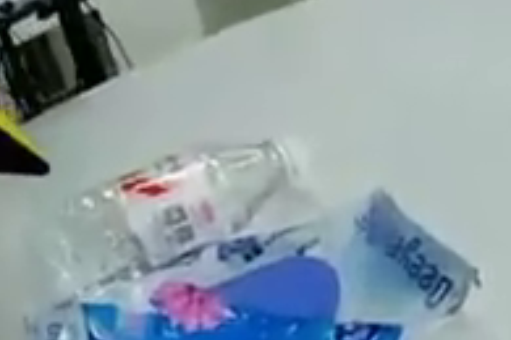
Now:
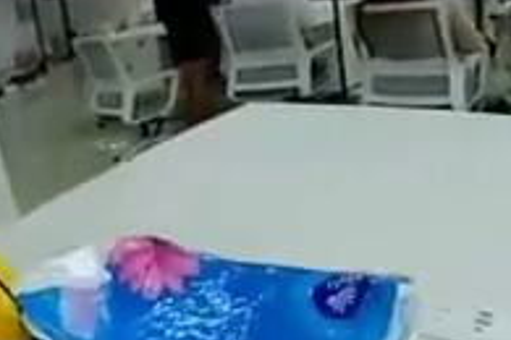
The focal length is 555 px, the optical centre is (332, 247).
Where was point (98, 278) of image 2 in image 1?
moved
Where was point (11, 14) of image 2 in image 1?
out of view
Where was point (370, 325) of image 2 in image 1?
moved
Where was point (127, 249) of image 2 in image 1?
moved
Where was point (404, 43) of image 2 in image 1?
out of view
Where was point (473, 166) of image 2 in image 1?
out of view
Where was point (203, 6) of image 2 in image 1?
out of view
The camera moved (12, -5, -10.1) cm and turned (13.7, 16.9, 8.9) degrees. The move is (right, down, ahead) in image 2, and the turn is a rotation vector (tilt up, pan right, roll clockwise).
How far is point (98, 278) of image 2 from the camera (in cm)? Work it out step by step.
Match in image 1: it moved, so can't triangulate
Depth ≈ 19.8 cm
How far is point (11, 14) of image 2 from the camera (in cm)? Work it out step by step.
Match in image 1: out of view, so can't triangulate
Depth ≈ 465.0 cm
